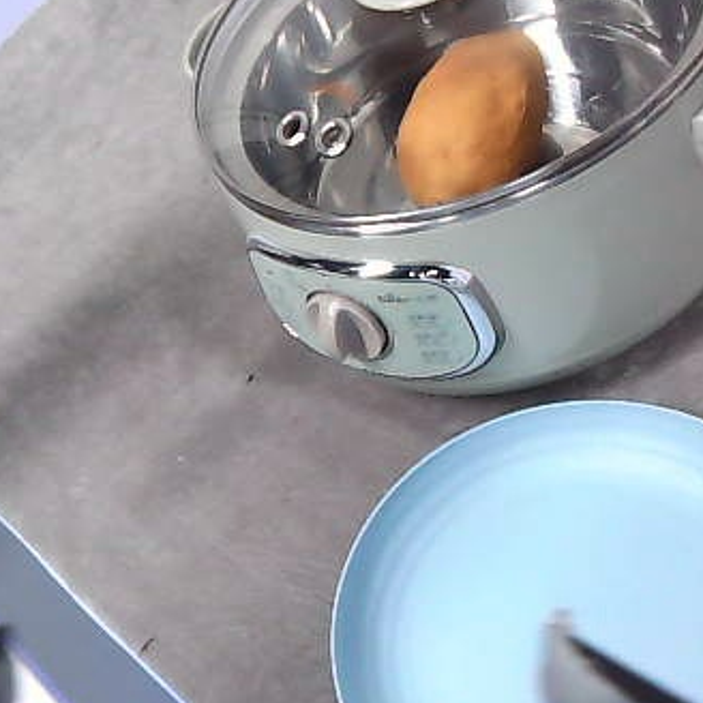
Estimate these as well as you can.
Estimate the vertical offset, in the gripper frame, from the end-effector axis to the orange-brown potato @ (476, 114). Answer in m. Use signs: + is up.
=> 0.062
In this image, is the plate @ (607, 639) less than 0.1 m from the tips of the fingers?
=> no
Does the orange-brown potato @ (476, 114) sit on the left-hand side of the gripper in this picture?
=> no
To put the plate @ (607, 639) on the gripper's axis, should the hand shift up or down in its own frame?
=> down
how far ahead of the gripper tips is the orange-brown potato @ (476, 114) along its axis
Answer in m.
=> 0.342
